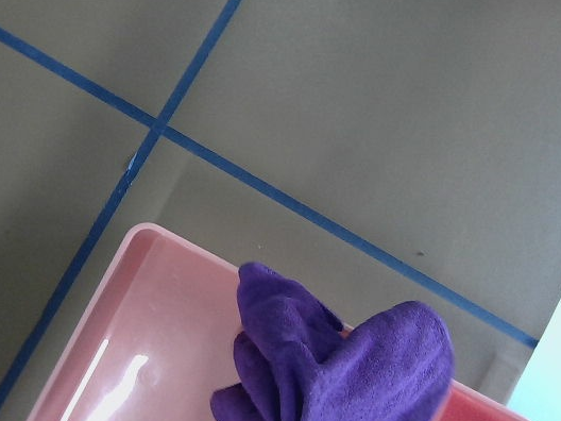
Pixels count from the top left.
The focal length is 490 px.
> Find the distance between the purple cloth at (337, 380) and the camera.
0.230 m
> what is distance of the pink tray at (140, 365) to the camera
0.407 m
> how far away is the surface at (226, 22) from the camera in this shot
0.426 m
